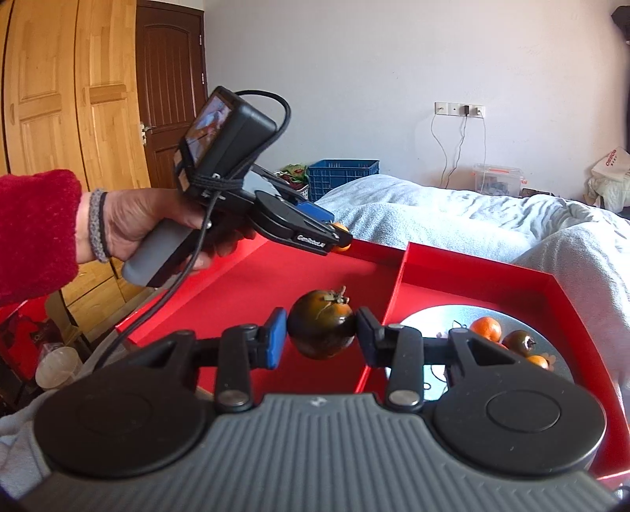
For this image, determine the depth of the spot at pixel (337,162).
About 2.11 meters.
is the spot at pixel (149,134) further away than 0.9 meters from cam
Yep.
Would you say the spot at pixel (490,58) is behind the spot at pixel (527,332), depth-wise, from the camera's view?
Yep.
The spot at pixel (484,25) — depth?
About 1.33 meters.
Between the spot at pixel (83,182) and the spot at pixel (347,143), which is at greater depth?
The spot at pixel (347,143).
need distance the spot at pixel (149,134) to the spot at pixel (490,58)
About 2.50 meters.
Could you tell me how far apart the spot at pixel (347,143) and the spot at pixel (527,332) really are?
About 2.00 meters.
